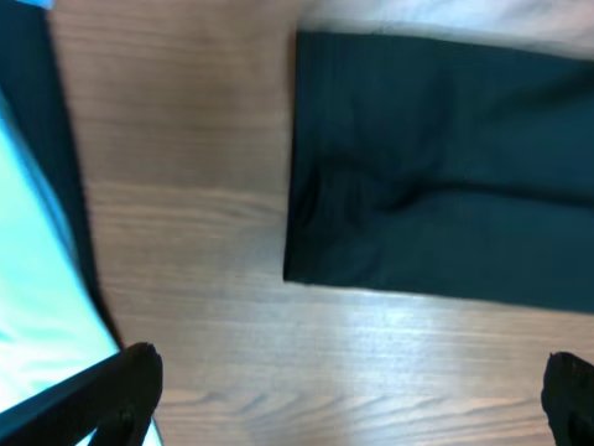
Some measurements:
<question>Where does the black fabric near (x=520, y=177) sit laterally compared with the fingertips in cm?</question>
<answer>right 10 cm</answer>
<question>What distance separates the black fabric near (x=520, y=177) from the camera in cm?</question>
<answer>about 25 cm</answer>
